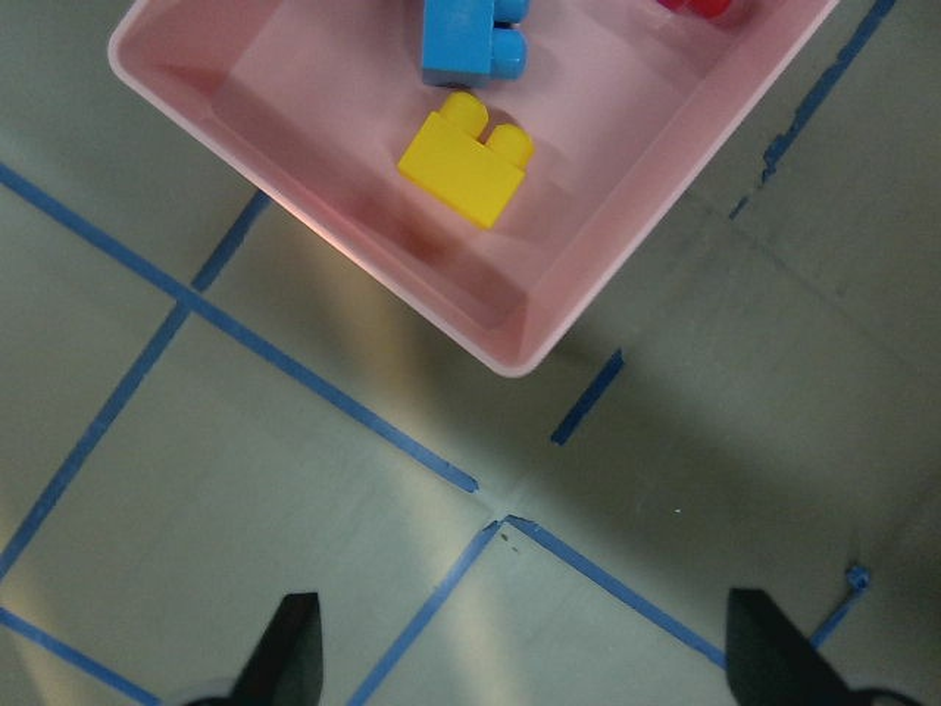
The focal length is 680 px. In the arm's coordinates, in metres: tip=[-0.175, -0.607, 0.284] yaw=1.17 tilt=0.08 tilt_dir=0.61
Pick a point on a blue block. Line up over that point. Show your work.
Blue block: at (468, 50)
Going straight down, the gripper lands at: (464, 380)
Error right in the picture ~ 0.002 m
Error up in the picture ~ 0.190 m
Picture right, in the arm's axes = (cos(yaw), sin(yaw)) = (cos(1.17), sin(1.17)) = (0.390, 0.921)
Picture up, in the arm's axes = (-sin(yaw), cos(yaw)) = (-0.921, 0.390)
Move = error right * picture right + error up * picture up = 0.002 * (0.390, 0.921) + 0.190 * (-0.921, 0.390) = (-0.174, 0.076) m
Goal = tip + move = (-0.175, -0.607) + (-0.174, 0.076) = (-0.349, -0.531) m
Length of the move = sqrt((-0.174)**2 + 0.076**2) = 0.190 m
Lined up already (within 0.02 m)? 0.190 >= 0.02, so no
